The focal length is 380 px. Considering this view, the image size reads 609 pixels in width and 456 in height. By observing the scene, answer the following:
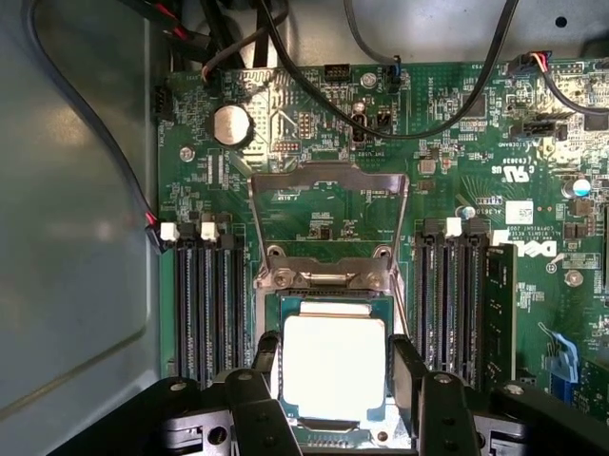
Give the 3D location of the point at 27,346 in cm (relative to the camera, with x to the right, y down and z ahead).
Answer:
(-8.7, 3.6, 11.7)

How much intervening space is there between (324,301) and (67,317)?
9.7 centimetres

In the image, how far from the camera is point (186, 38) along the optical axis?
0.529 feet

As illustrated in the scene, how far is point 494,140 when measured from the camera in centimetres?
18.4

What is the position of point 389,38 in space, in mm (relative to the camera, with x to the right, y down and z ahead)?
(46, -104, 200)

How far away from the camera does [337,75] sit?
18.5 cm

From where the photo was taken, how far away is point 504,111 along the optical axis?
0.600ft

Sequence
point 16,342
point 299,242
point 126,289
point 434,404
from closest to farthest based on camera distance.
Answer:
point 434,404
point 16,342
point 126,289
point 299,242

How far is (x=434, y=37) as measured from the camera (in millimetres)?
198

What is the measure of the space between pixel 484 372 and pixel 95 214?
0.190 metres

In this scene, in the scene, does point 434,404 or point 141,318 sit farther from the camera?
point 141,318

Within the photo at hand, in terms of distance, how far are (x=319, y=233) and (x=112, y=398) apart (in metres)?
0.120

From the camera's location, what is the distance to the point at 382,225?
19.0 centimetres

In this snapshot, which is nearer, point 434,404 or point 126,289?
point 434,404

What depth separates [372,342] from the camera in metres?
0.147

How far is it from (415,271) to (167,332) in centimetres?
13.3

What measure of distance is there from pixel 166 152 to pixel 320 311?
0.383ft

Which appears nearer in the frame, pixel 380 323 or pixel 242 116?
pixel 380 323

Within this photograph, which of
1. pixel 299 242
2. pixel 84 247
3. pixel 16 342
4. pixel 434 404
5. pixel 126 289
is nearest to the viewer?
pixel 434 404

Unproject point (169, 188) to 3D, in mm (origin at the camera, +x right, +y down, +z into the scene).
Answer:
(-71, -23, 198)

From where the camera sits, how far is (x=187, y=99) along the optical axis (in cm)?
19.6

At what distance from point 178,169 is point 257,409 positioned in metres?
0.144

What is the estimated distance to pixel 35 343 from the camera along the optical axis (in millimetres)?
120
